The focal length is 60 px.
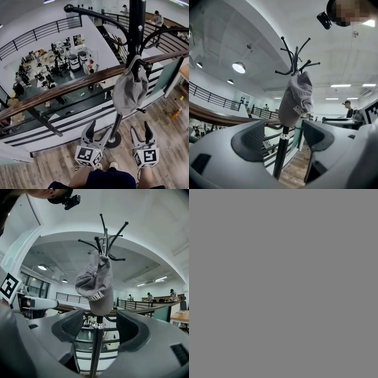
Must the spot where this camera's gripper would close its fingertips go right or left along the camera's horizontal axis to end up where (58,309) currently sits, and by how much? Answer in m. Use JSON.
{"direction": "left", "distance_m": 0.383}

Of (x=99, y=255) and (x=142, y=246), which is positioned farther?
(x=142, y=246)

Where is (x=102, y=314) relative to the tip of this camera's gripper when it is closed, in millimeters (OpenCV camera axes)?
(33, 77, 105)

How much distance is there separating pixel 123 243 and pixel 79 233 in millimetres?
826

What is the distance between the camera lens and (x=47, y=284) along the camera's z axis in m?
4.849

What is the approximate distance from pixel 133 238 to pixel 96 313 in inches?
54.83

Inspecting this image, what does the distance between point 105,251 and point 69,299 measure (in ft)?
19.892

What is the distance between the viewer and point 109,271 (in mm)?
192

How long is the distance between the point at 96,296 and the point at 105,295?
3.1 cm

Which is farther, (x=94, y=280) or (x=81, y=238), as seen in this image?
(x=81, y=238)

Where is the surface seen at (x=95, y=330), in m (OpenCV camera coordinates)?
(0.000, 0.218, 0.212)

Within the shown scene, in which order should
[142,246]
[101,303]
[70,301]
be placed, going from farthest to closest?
[70,301]
[142,246]
[101,303]

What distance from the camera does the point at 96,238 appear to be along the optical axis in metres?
0.210

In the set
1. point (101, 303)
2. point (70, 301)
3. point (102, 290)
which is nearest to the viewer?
point (102, 290)

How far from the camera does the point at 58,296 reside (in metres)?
5.400

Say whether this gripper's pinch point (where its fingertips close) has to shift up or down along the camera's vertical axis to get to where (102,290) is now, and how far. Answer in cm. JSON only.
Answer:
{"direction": "up", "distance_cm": 3.2}

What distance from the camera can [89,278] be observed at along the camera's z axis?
0.562ft

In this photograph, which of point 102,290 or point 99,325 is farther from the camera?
point 99,325

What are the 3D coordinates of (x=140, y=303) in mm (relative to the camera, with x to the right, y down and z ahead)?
(2937, 1297, 2773)

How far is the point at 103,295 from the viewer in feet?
0.578

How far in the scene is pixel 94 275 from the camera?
0.173 meters

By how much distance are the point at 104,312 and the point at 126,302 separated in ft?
16.884

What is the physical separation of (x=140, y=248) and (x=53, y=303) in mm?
1502

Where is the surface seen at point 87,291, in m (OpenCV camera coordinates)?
(-0.021, 0.026, 0.173)

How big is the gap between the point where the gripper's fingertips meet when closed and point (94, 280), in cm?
10.0

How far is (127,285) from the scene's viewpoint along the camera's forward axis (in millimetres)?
5285
